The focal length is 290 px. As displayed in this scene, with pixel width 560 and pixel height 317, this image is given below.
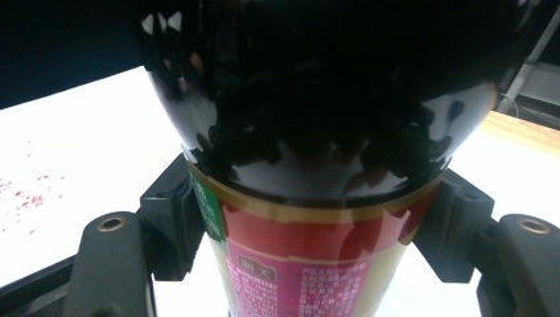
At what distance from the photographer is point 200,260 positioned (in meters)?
0.18

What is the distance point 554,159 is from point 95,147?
42.1 cm

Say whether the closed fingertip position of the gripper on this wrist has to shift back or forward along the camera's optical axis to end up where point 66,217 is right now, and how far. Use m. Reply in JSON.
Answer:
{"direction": "forward", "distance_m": 0.094}

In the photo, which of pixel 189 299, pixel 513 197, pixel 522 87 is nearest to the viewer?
pixel 189 299

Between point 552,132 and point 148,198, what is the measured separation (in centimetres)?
41.8

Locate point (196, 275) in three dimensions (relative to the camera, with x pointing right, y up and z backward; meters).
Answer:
(-0.049, -0.070, -0.171)

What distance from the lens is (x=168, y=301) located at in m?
0.16

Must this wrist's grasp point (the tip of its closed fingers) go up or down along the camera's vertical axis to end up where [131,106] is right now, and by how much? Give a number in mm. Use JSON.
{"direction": "up", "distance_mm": 64}

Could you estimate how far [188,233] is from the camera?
0.242 feet

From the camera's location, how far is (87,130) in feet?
0.95

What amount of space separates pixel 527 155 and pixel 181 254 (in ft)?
1.03

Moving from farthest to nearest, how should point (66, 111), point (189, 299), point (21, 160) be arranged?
point (66, 111) > point (21, 160) > point (189, 299)

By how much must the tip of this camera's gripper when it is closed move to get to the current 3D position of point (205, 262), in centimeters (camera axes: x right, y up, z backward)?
(-5.4, -6.1, -6.8)

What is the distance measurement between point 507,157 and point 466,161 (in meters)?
0.04

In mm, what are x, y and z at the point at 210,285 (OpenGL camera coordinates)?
(-39, -75, -166)

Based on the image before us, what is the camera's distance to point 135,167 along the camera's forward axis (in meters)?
0.25

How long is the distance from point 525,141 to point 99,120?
17.86 inches

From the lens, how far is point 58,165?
248 millimetres

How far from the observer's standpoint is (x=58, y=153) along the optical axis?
260 millimetres

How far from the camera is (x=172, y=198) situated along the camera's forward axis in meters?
0.07

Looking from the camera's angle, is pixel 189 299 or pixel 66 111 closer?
pixel 189 299

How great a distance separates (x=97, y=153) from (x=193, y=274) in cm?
16.2

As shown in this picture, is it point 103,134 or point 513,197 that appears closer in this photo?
point 513,197

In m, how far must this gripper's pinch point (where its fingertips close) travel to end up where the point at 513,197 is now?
0.21

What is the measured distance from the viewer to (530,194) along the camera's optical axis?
22.1cm

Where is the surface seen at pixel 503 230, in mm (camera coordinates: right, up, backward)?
(50, -16, -62)

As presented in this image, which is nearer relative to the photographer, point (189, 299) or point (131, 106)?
point (189, 299)
